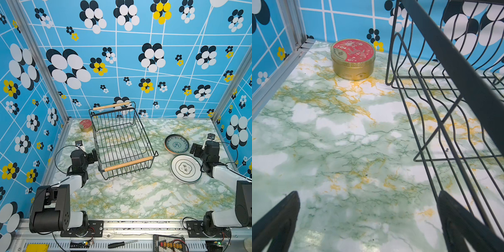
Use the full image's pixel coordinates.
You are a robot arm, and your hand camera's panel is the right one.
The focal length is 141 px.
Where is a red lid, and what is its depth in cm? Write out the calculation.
Location: (353, 58)
Opposite edges: (333, 50), (374, 50)
Size in pixels = 374 − 333 = 41 px
Actual size ≈ 8.8 cm
Distance = focal length × actual size ÷ size in pixels = 141 × 8.8 ÷ 41 = 30.3 cm
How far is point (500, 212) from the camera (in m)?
0.18
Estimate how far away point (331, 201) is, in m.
0.17
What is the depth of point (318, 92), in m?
0.28
